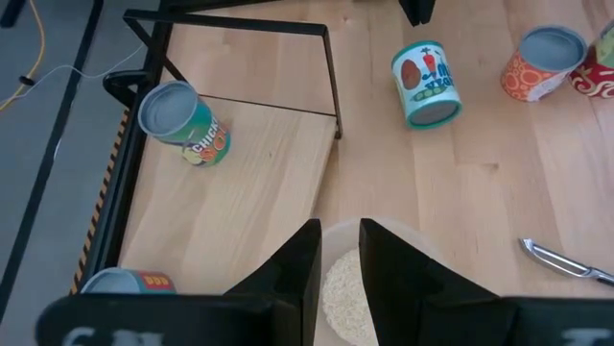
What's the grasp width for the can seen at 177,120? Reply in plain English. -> About 5.5 centimeters across.
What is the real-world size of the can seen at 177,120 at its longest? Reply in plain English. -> It's 10.2 centimeters long.
